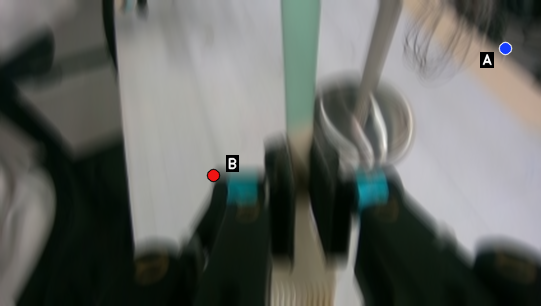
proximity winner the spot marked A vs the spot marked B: the spot marked B
